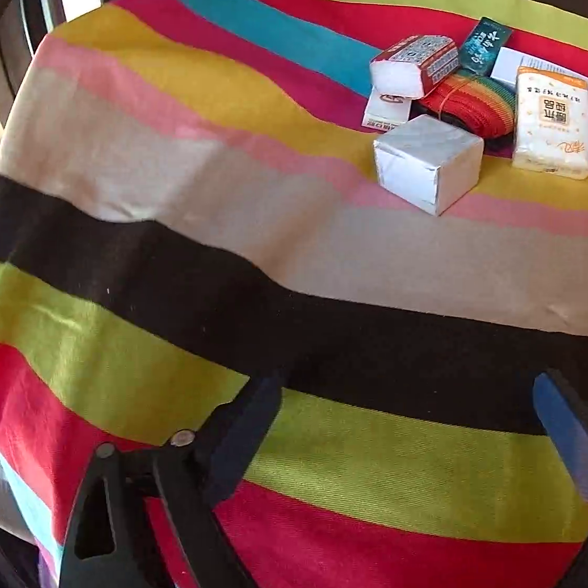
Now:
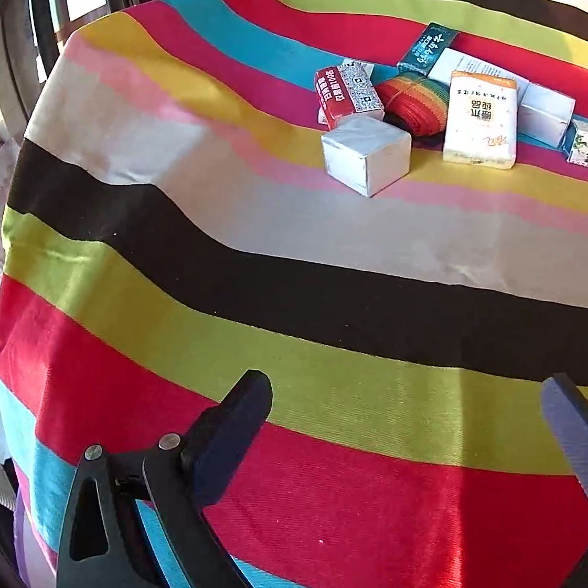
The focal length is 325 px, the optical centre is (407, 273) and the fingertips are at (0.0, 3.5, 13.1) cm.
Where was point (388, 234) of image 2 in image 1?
[468, 266]
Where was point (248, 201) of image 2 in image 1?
[286, 226]
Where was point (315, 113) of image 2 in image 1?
[359, 113]
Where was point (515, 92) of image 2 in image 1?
out of view
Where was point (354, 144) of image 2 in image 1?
[419, 152]
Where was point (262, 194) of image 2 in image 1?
[300, 214]
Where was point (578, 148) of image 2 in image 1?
out of view
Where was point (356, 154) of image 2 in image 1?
[424, 164]
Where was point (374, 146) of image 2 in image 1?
[446, 154]
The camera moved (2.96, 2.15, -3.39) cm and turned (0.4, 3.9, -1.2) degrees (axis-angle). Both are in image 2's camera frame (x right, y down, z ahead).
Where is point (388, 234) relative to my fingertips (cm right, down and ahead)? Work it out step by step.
In image 1: (468, 266)
Lens distortion: small
Without the rotation = (468, 266) rotated by (-0.4, -3.9, 1.2) degrees = (445, 269)
Parallax in x = 445 - 388 = 57 px
Pixels from centre = 445 - 407 = 38 px
Depth = (focal length · move right - pixels from centre · move ahead) / parallax = (325 · 2.96 - 38 · (-3.39)) / 57 = (962 - (-128.82)) / 57 = 1090.82 / 57 = 19.1 cm
Right of the camera = (x - centre x) · depth / focal length = (388 - 407) · 19.1 / 325 = -1.1 cm
Down from the camera = (y - centre y) · depth / focal length = (234 - 273) · 19.1 / 325 = -2.3 cm
From the fingertips = (right, down, depth) - fingertips = (-1.1, -2.3, 19.1) - (0.0, 3.5, 13.1) = (-1.1, -5.8, 6.0) cm
Is that point where the fingertips would close? no
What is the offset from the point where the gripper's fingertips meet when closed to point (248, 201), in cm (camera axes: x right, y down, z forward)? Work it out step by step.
In image 1: (286, 226)
Lens distortion: too large to triangulate
Estimated depth ≈ 19.6 cm
Right of the camera ≈ -10.7 cm
Down from the camera ≈ -4.8 cm
From the fingertips = (right, down, depth) - fingertips = (-10.7, -4.8, 19.6) - (0.0, 3.5, 13.1) = (-10.7, -8.3, 6.5) cm
Is that point where the fingertips would close? no
